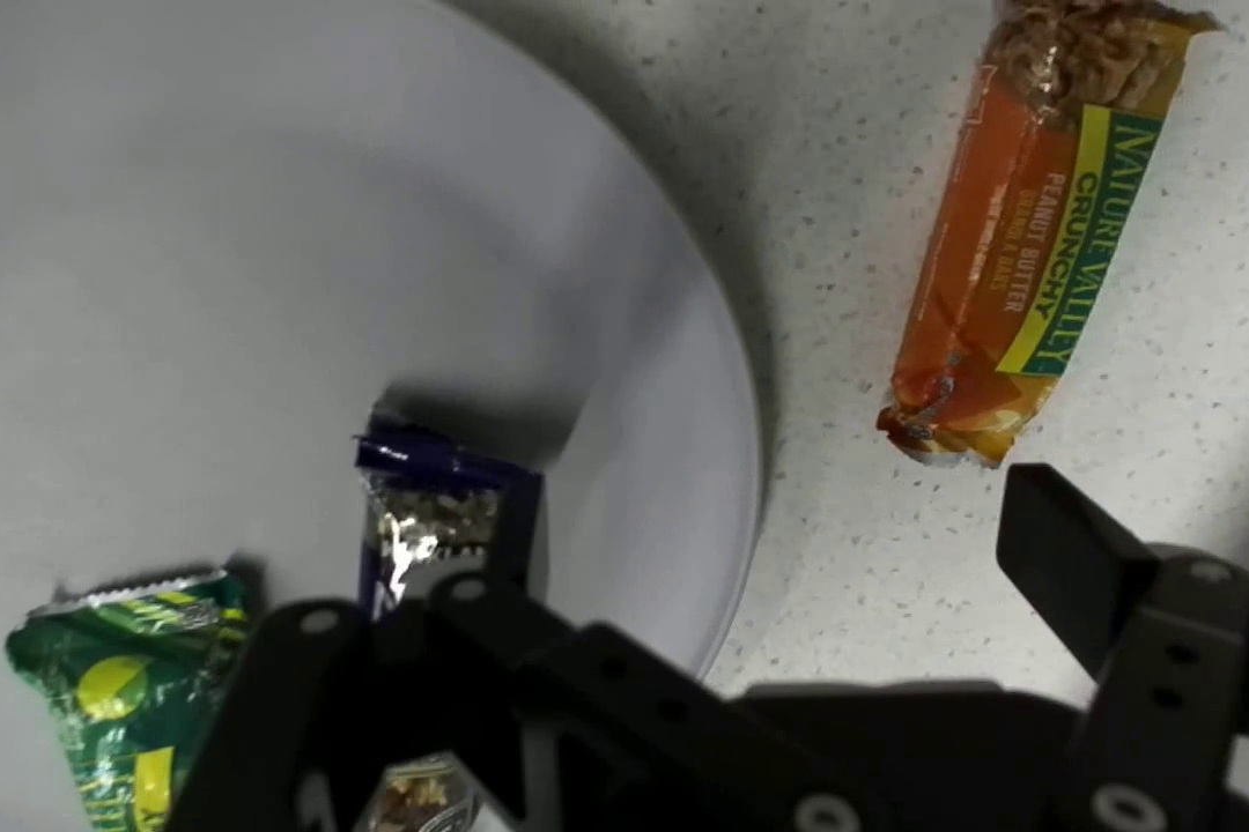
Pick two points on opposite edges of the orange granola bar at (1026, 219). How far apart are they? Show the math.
Real size ≈ 4.5 cm
Endpoints: (946, 183), (1110, 258)
Apparent size = √((1110 − 946)² + (258 − 183)²) = 180 px
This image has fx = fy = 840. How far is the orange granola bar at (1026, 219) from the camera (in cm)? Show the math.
Depth = focal length × real size ÷ apparent size = 840 × 4.5 ÷ 180 = 21.0 cm
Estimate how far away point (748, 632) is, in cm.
26.7
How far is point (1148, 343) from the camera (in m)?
0.259
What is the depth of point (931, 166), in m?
0.221
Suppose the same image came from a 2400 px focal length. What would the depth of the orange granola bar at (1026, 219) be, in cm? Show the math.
Depth = focal length × real size ÷ apparent size = 2400 × 4.5 ÷ 180 = 60.0 cm
